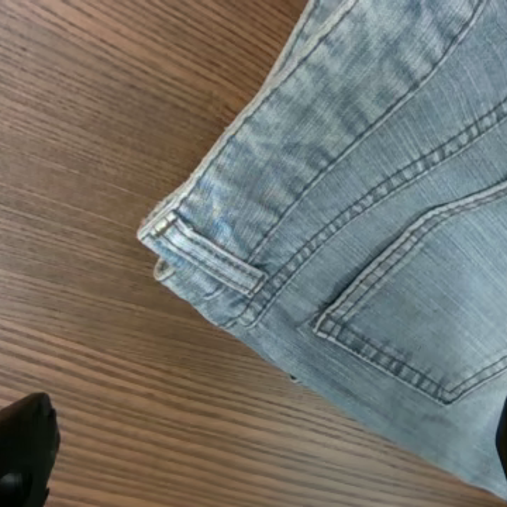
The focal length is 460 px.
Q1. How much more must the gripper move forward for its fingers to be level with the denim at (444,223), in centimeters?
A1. 12.1 cm

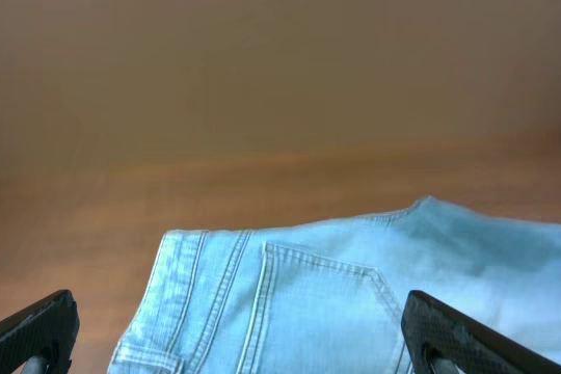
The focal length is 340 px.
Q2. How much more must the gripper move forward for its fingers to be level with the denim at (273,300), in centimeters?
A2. 14.7 cm

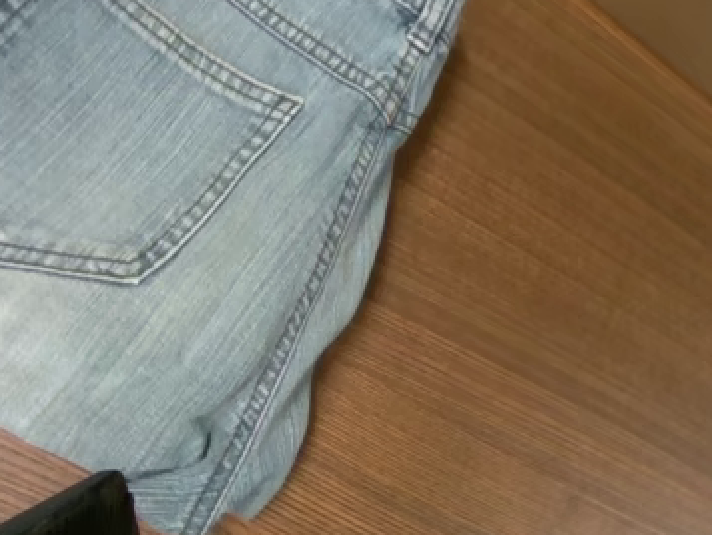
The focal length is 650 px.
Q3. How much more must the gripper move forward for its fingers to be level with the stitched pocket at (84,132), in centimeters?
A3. 20.7 cm

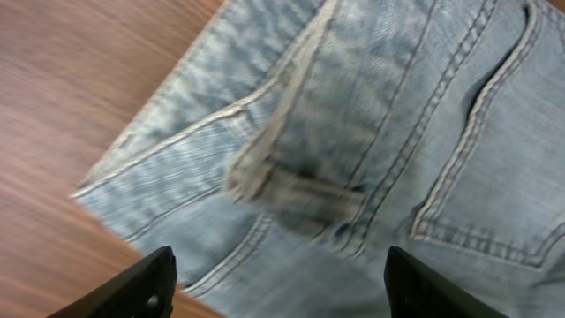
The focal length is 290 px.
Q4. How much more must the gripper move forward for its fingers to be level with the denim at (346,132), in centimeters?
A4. 8.9 cm

